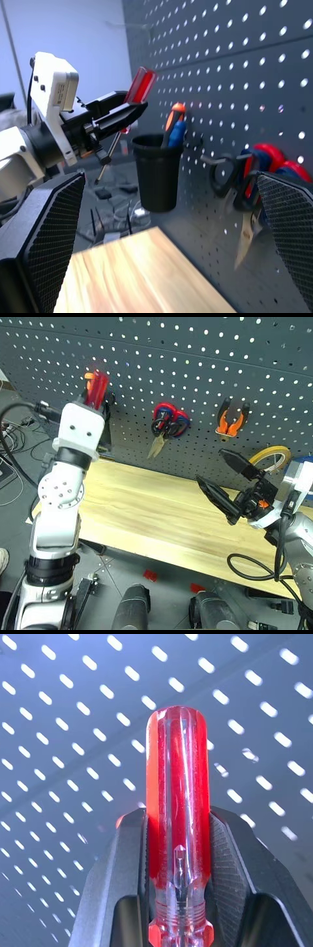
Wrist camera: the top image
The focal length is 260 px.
For the point at (x=92, y=280) versus the point at (x=139, y=74), the deeper object is the point at (x=92, y=280).
The point at (x=71, y=219) has a depth from the camera of 0.085 m.
A straight line from the point at (x=139, y=74) to the point at (x=273, y=21) would be 0.140 m long.
